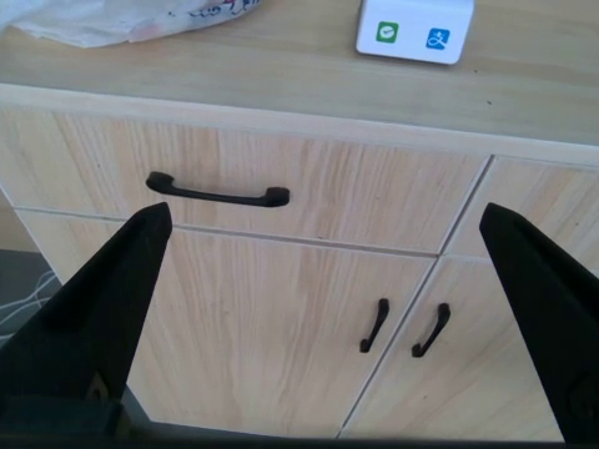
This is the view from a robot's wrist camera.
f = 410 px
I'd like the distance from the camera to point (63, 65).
34.8 centimeters.

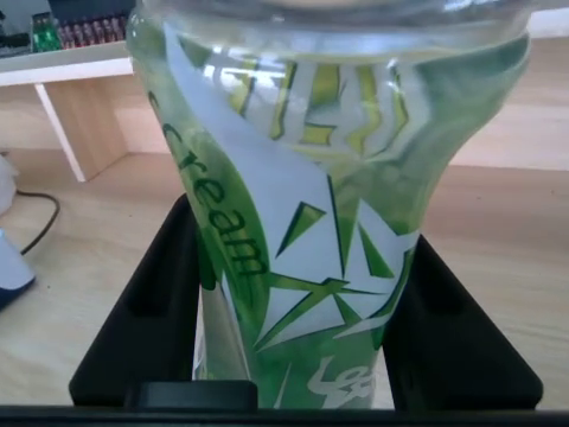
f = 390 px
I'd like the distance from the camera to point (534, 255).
33.8 centimeters.

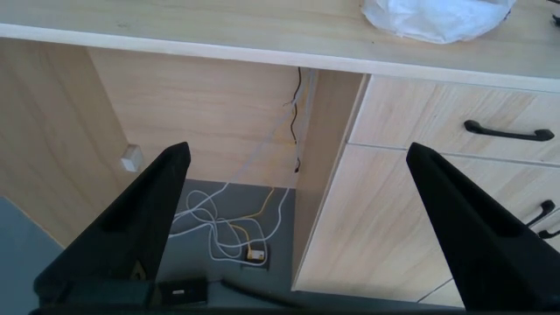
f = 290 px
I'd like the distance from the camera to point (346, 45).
39.8 centimeters.

